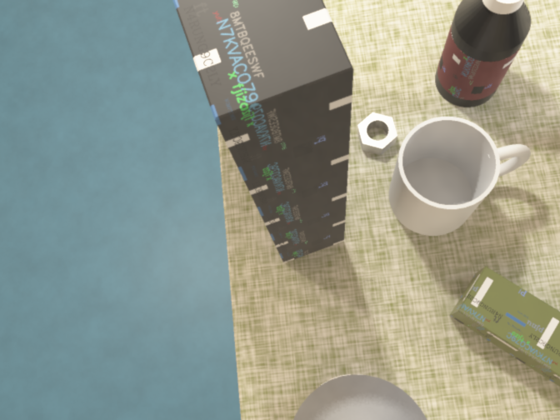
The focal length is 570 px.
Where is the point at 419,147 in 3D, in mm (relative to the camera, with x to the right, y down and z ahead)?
(121, -54, 492)

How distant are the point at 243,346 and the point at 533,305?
0.788 ft

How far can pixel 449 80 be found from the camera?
51.1 cm

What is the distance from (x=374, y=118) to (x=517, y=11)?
0.149 m

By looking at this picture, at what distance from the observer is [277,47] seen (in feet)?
0.750

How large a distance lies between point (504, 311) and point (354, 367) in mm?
130

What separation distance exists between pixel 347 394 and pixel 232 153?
132 millimetres

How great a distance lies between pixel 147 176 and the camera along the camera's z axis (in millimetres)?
1316

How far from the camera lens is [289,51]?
0.228 m

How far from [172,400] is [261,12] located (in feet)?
3.518

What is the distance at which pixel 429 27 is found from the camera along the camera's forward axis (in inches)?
22.26

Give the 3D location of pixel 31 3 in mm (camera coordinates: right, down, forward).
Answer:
(-655, -543, 1485)

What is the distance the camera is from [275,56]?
0.228 metres

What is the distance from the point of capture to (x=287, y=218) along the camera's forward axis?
1.263 feet

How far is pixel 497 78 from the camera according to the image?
49.2 cm

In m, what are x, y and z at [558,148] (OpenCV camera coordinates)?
(0.253, -0.056, 0.518)

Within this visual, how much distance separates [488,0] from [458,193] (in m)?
0.168

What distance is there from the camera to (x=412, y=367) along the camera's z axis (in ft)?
1.569
